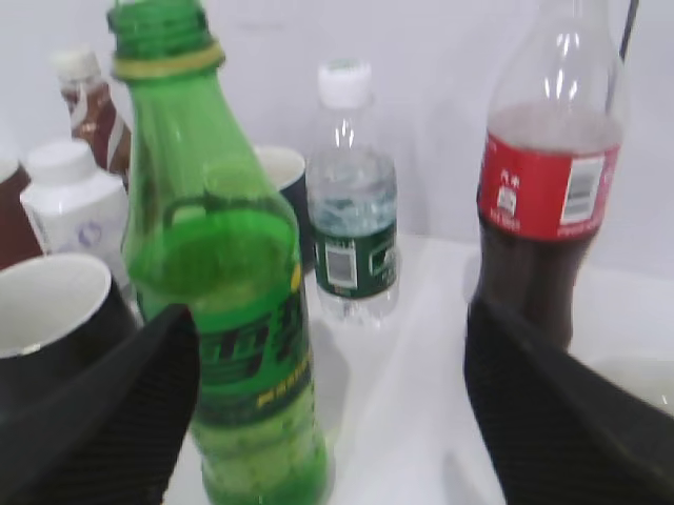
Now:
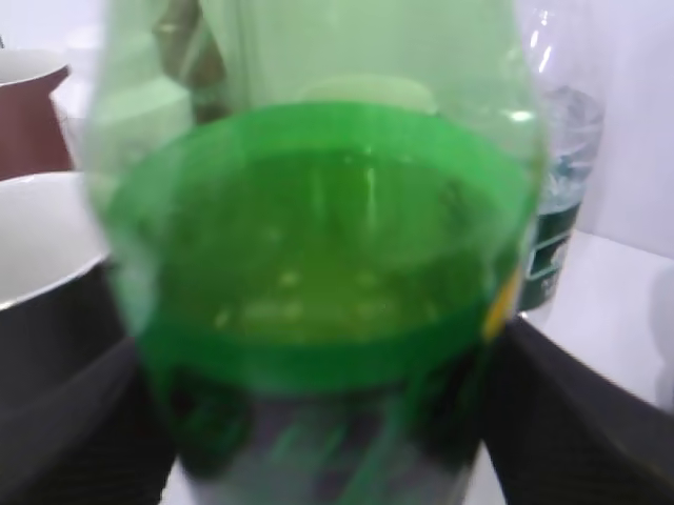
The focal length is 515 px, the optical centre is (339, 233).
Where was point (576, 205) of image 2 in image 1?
[392, 223]
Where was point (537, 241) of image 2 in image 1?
[370, 250]
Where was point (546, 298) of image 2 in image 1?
[389, 284]
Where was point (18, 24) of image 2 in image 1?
out of view
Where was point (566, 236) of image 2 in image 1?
[389, 243]
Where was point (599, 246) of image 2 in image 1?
[432, 245]
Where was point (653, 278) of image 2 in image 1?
[465, 260]
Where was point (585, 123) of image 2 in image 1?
[381, 179]
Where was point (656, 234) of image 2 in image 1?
[465, 230]
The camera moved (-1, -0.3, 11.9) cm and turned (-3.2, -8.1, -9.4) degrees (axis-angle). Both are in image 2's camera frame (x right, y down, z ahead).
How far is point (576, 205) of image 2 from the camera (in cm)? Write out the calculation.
Same point in image 1: (392, 223)
Lens distortion: small
Without the rotation = (392, 223) rotated by (3.2, 8.1, 9.4) degrees = (470, 209)
Parallax in x = 470 - 576 = -106 px
Pixels from centre = 470 - 339 = 131 px
Depth = (focal length × move right - pixels from centre × move ahead) / parallax = (515 × (-1) - 131 × 11.9) / (-106) = (-515 - 1558.9) / (-106) = -2073.9 / (-106) = 19.6 cm
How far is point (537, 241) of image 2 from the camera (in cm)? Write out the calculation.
Same point in image 1: (370, 250)
Lens distortion: small
Without the rotation = (370, 250) rotated by (3.2, 8.1, 9.4) degrees = (443, 232)
Parallax in x = 443 - 537 = -94 px
Pixels from centre = 443 - 339 = 104 px
Depth = (focal length × move right - pixels from centre × move ahead) / parallax = (515 × (-1) - 104 × 11.9) / (-94) = (-515 - 1237.6) / (-94) = -1752.6 / (-94) = 18.6 cm
